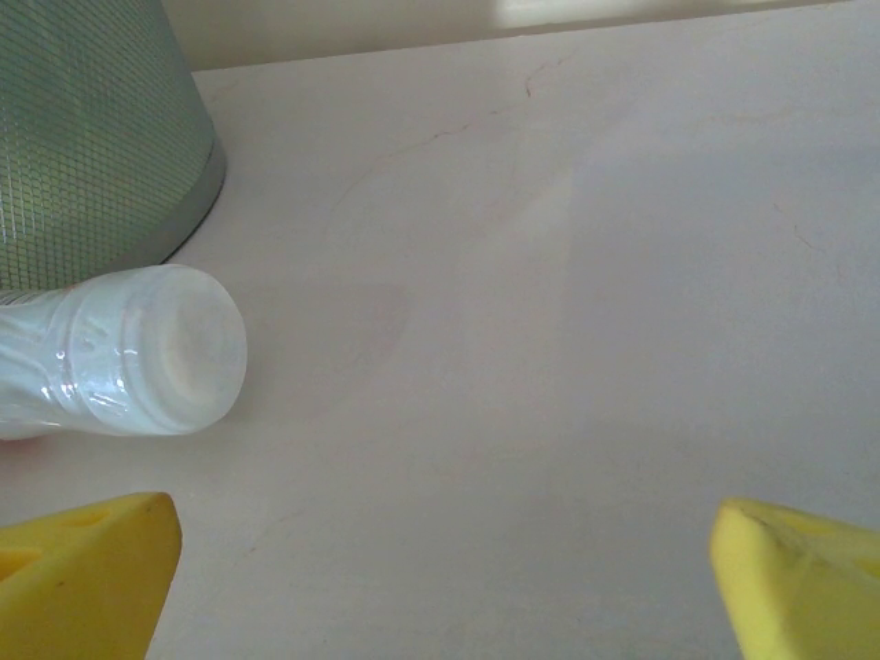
| fingertip-to-bin @ (96, 136) displacement (centimeters) | 14.4 to the left, then 4.4 up, then 16.3 forward |
